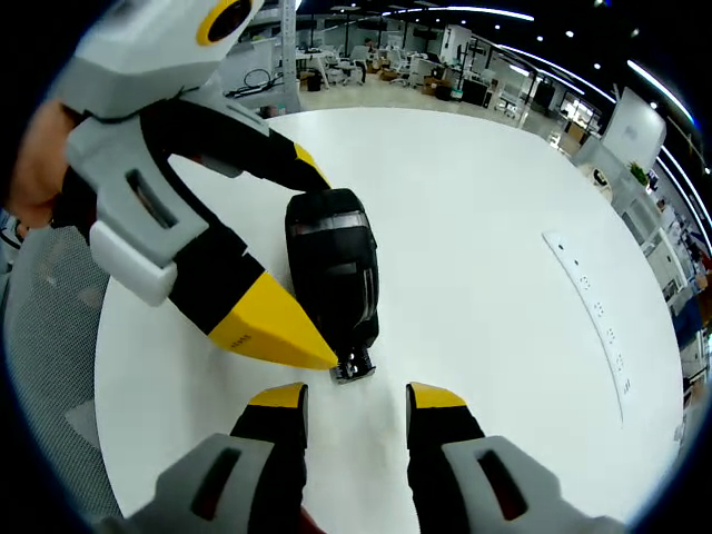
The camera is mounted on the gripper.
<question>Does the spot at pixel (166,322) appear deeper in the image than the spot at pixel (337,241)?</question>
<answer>Yes.</answer>
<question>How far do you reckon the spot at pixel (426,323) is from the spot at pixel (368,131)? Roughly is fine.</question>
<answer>Approx. 34 cm.</answer>
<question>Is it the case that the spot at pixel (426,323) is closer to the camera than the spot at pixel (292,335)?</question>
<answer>No.</answer>
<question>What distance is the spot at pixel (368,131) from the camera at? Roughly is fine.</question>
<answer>Approx. 35 cm.</answer>
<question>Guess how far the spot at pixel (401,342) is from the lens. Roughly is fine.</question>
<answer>Approx. 16 cm.</answer>
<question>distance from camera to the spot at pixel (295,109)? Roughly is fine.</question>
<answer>Approx. 75 cm.</answer>
